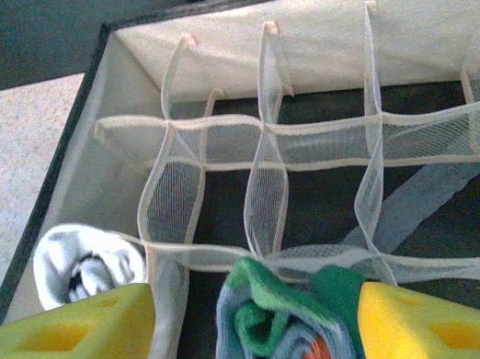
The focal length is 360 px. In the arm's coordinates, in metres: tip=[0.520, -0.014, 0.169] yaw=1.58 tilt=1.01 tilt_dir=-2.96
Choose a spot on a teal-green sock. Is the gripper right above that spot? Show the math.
Teal-green sock: pixel (277, 339)
Where the gripper would land: (293, 326)
Offset right in the image ~ -0.007 m
Offset up in the image ~ -0.004 m
Image right, in the arm's axes = (cos(yaw), sin(yaw)) = (cos(1.58), sin(1.58)) = (-0.009, 1.000)
Image up, in the arm's axes = (-sin(yaw), cos(yaw)) = (-1.000, -0.009)
Move = offset right * image right + offset up * image up = -0.007 * (-0.009, 1.000) + (-0.004) * (-1.000, -0.009) = (0.004, -0.007) m
Goal = tip + move = (0.520, -0.014) + (0.004, -0.007) = (0.524, -0.021) m
Length of the move = sqrt(0.004**2 + (-0.007)**2) = 0.008 m
Lined up (within 0.02 m)? 0.008 < 0.02, so yes
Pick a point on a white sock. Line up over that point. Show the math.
White sock: pixel (85, 265)
Where the gripper would land: (293, 326)
Offset right in the image ~ -0.108 m
Offset up in the image ~ 0.033 m
Image right, in the arm's axes = (cos(yaw), sin(yaw)) = (cos(1.58), sin(1.58)) = (-0.009, 1.000)
Image up, in the arm's axes = (-sin(yaw), cos(yaw)) = (-1.000, -0.009)
Move = offset right * image right + offset up * image up = -0.108 * (-0.009, 1.000) + 0.033 * (-1.000, -0.009) = (-0.032, -0.108) m
Goal = tip + move = (0.520, -0.014) + (-0.032, -0.108) = (0.488, -0.122) m
Length of the move = sqrt((-0.032)**2 + (-0.108)**2) = 0.113 m
Already lined up (within 0.02 m)? 0.113 >= 0.02, so no
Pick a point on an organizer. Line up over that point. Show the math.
Organizer: pixel (323, 46)
Where the gripper would land: (293, 326)
Offset right in the image ~ 0.027 m
Offset up in the image ~ 0.166 m
Image right, in the arm's axes = (cos(yaw), sin(yaw)) = (cos(1.58), sin(1.58)) = (-0.009, 1.000)
Image up, in the arm's axes = (-sin(yaw), cos(yaw)) = (-1.000, -0.009)
Move = offset right * image right + offset up * image up = 0.027 * (-0.009, 1.000) + 0.166 * (-1.000, -0.009) = (-0.166, 0.026) m
Goal = tip + move = (0.520, -0.014) + (-0.166, 0.026) = (0.354, 0.012) m
Length of the move = sqrt((-0.166)**2 + 0.026**2) = 0.168 m
Already lined up (within 0.02 m)? 0.168 >= 0.02, so no
